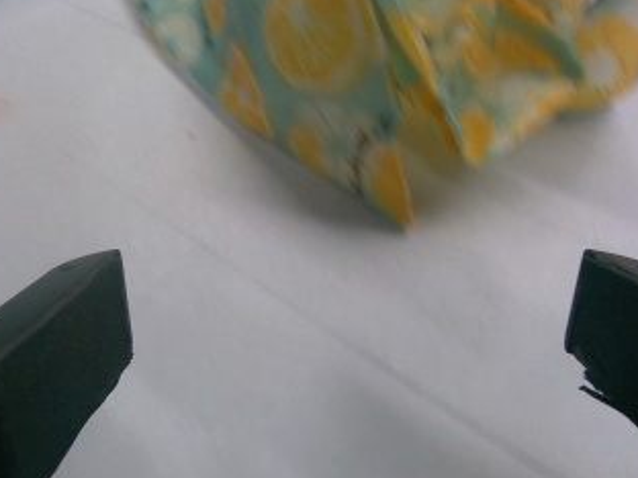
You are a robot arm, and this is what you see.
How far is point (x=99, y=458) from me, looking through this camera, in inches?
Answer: 5.4 inches
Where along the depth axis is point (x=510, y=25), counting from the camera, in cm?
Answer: 18.8 centimeters
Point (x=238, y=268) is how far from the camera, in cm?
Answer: 17.5 centimeters
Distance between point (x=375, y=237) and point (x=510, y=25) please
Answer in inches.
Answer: 4.2 inches
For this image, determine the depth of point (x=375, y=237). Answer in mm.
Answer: 183 millimeters
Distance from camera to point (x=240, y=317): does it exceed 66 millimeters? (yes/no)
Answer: yes
